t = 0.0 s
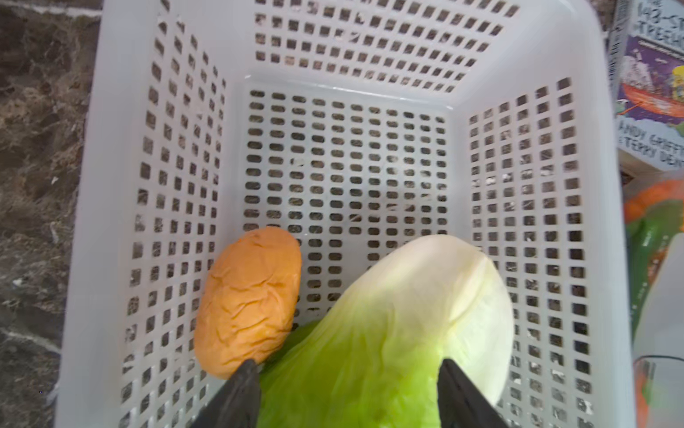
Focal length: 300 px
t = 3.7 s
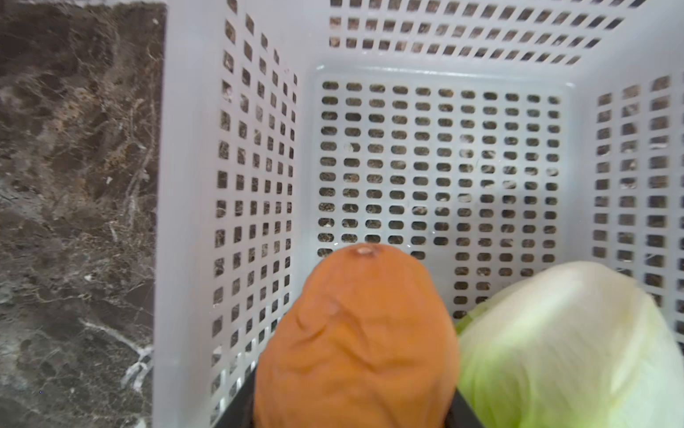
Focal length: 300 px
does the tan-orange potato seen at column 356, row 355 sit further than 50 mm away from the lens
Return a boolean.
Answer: True
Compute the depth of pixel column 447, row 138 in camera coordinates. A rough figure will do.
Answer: 206 mm
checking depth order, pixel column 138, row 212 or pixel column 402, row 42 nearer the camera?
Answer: Pixel column 402, row 42
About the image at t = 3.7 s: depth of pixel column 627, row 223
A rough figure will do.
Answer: 173 mm
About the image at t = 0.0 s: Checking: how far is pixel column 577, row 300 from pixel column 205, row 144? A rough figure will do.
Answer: 253 mm
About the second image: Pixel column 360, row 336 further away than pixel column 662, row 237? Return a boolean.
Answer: False
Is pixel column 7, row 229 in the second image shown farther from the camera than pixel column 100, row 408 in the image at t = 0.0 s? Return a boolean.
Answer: True
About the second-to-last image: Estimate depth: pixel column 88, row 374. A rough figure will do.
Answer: 103 mm
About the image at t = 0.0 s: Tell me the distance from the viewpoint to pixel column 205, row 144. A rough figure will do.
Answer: 182 mm
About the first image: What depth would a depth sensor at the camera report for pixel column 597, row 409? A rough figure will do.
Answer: 181 mm
